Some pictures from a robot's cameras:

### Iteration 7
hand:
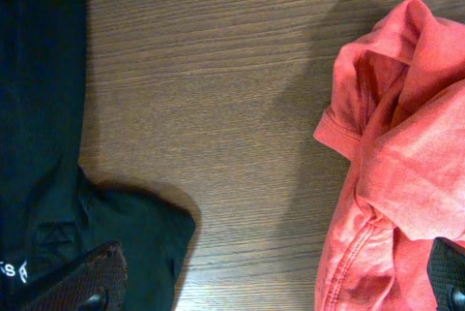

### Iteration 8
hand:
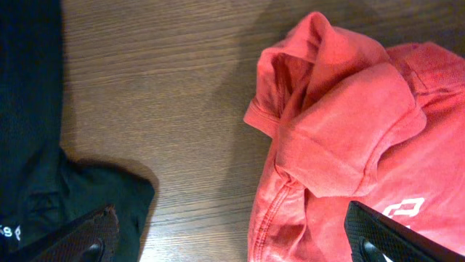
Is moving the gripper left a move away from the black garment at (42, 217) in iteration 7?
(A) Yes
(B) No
B
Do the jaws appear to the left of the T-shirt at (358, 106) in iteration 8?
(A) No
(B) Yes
B
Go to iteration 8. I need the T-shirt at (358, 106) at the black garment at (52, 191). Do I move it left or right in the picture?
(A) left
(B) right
A
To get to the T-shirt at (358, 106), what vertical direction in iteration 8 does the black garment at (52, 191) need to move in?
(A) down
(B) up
B
